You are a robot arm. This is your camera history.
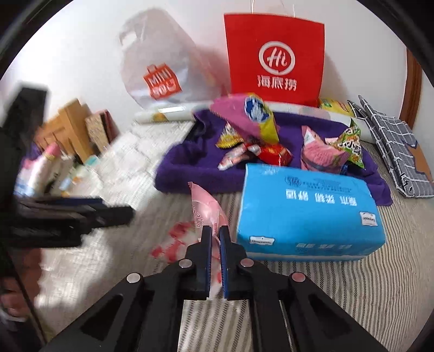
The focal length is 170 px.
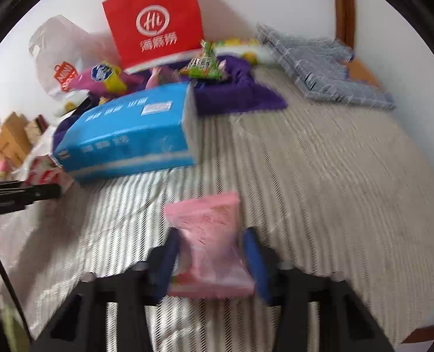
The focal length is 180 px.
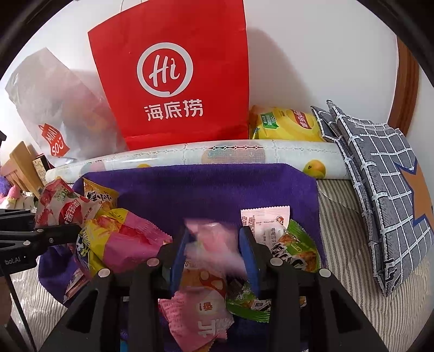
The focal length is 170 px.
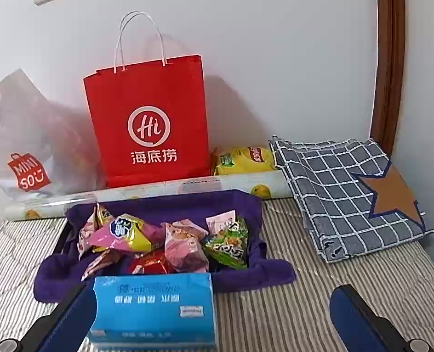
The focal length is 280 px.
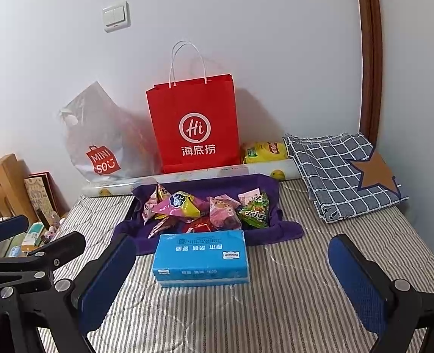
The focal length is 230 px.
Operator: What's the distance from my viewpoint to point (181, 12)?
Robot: 55.5 centimeters
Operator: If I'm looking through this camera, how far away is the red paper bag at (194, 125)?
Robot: 60.4 centimeters
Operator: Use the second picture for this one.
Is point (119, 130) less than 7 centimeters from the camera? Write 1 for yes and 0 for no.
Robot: 0
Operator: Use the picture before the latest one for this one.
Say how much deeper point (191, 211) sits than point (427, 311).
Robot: 23.4 centimeters
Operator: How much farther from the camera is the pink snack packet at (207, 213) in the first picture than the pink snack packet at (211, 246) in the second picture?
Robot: 3.7 centimeters
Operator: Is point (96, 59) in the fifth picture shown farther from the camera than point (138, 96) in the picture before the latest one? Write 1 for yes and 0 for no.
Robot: 1
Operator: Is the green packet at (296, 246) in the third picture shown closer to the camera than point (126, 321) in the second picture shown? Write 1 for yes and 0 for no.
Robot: 0
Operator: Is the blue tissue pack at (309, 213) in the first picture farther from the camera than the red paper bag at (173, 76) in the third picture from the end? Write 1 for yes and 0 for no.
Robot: 0
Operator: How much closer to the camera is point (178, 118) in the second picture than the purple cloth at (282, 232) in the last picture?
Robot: 30.8 centimeters
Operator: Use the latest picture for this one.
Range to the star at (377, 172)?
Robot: 52.3 centimeters
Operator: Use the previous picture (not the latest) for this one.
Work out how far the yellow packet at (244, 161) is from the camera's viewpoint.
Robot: 62.5 centimeters
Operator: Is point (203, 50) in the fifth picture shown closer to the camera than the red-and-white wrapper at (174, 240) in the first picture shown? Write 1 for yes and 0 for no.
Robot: 0
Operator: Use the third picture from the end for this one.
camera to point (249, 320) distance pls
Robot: 11.3 centimeters
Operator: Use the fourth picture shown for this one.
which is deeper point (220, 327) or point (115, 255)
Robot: point (115, 255)
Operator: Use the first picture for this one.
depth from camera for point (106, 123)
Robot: 61.7 centimeters
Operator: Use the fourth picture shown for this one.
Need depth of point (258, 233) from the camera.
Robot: 44.0 centimeters
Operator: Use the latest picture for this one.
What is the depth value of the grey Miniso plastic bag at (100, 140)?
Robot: 57.5 centimeters
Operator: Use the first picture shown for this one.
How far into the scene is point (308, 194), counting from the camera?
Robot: 13.2 centimeters
